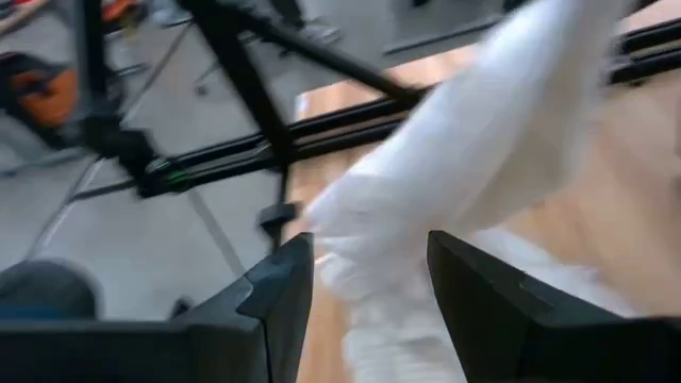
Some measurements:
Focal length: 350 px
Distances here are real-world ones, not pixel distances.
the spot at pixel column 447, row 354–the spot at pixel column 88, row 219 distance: 215.0 cm
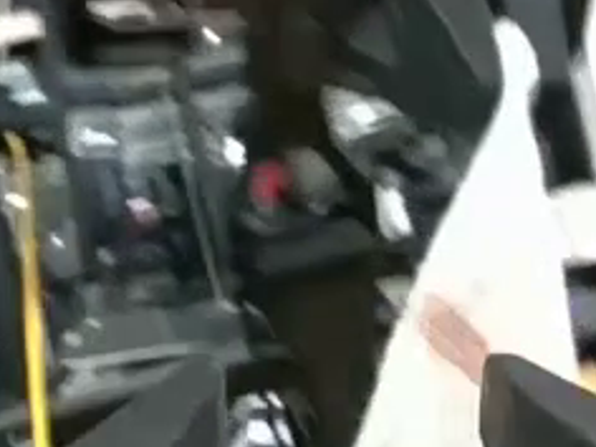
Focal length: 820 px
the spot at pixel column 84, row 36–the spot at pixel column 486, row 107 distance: 11.8 cm
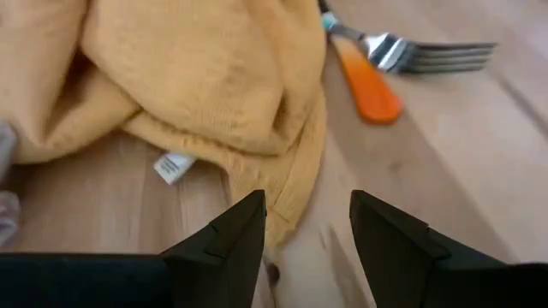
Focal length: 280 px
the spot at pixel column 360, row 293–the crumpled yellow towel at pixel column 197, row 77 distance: 11.3 cm
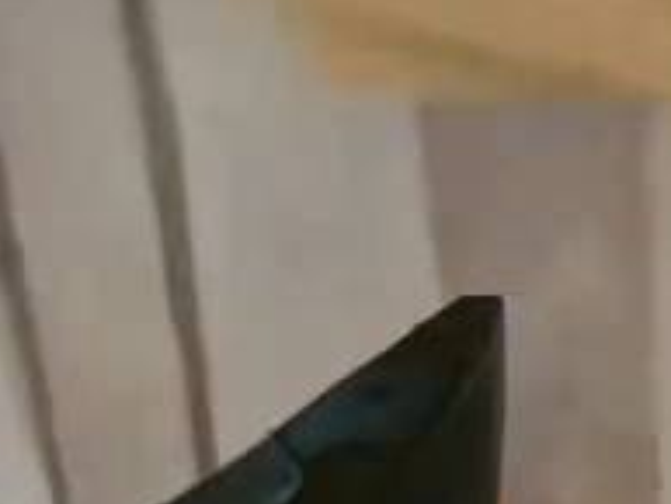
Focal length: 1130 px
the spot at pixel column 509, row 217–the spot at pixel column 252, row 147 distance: 5.1 cm
